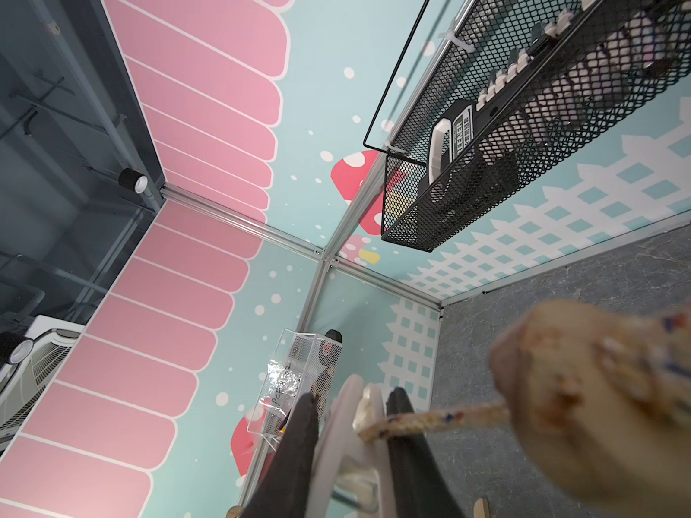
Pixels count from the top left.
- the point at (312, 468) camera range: 7.2 cm
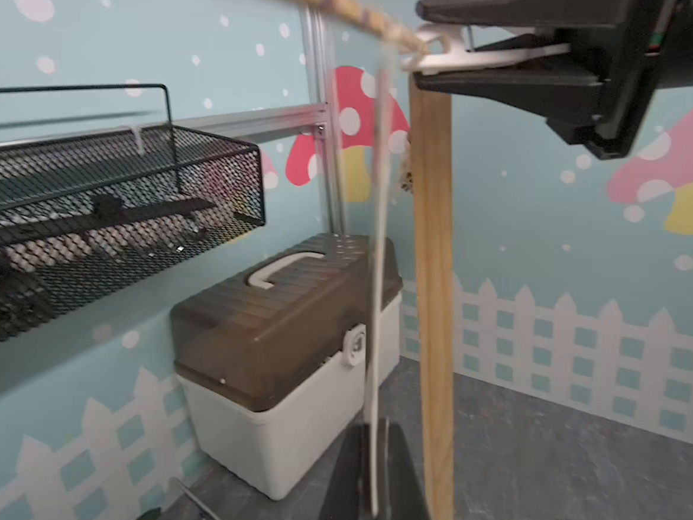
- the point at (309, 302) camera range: 51.1 cm
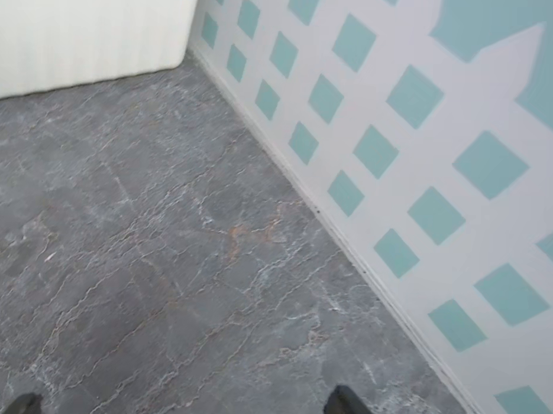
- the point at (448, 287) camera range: 31.2 cm
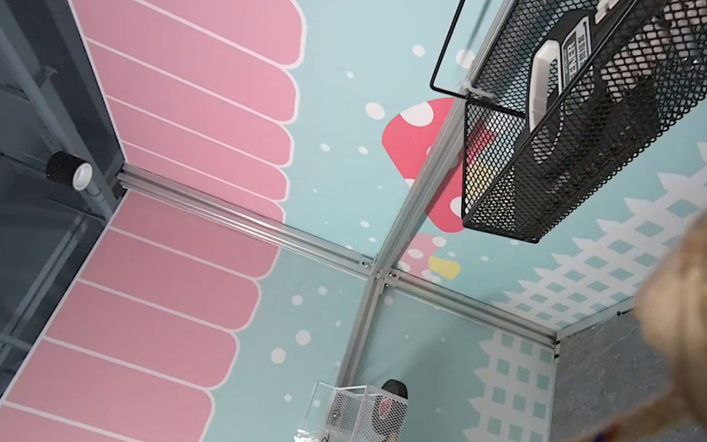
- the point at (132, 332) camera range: 86.0 cm
